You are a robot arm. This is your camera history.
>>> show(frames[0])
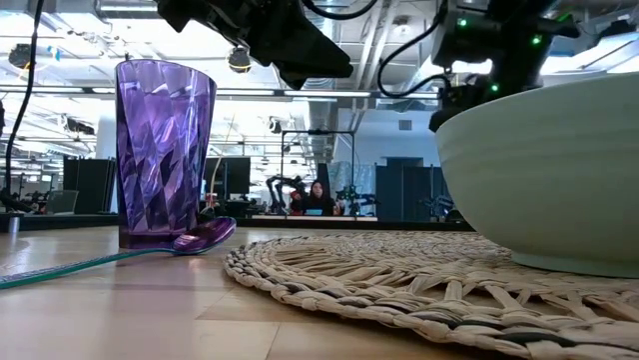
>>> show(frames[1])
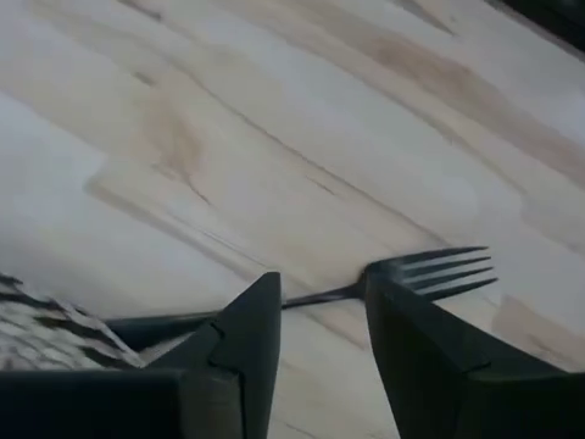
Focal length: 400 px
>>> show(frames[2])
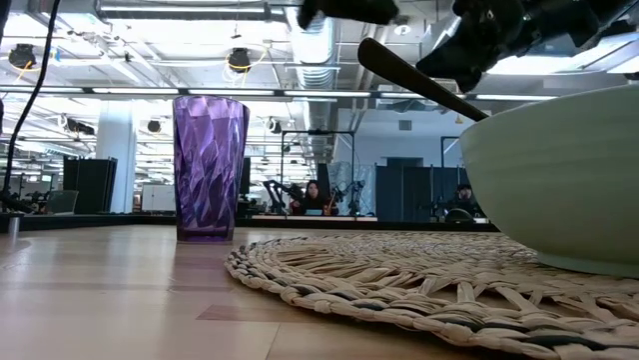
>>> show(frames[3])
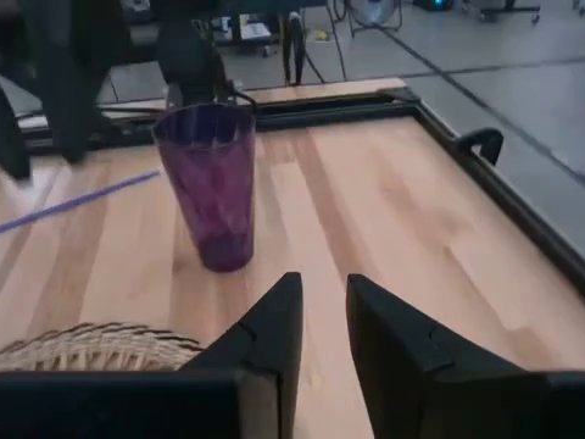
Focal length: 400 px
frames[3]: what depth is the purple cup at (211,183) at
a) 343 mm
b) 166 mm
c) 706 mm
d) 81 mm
a)
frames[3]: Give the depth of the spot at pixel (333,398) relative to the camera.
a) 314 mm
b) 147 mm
a)
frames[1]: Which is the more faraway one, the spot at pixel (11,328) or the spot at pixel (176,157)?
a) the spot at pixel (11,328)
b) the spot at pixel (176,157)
b)
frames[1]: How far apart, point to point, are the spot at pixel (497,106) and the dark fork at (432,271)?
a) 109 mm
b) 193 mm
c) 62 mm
a)
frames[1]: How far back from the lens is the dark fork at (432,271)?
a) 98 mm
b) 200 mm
b)
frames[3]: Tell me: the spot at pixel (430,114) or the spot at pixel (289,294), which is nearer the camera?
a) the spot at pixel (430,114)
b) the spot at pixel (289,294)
b)
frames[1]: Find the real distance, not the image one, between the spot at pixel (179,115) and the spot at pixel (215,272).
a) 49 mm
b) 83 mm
b)
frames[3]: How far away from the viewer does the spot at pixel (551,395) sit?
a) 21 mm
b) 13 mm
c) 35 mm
c)
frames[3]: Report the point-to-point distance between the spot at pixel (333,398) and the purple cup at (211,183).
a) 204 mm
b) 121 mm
a)
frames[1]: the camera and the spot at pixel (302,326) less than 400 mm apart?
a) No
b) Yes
b)
